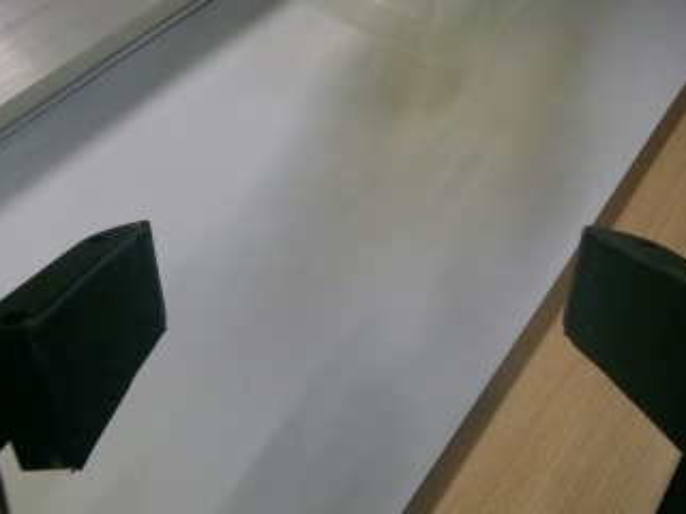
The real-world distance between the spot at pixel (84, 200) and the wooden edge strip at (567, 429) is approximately 0.208 meters.
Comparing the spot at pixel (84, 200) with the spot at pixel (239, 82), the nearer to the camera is the spot at pixel (84, 200).
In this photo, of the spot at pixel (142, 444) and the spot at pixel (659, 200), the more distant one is the spot at pixel (659, 200).
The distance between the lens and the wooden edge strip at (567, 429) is 0.144 meters.
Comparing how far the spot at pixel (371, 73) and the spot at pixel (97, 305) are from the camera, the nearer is the spot at pixel (97, 305).
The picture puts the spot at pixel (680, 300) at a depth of 0.073 meters.
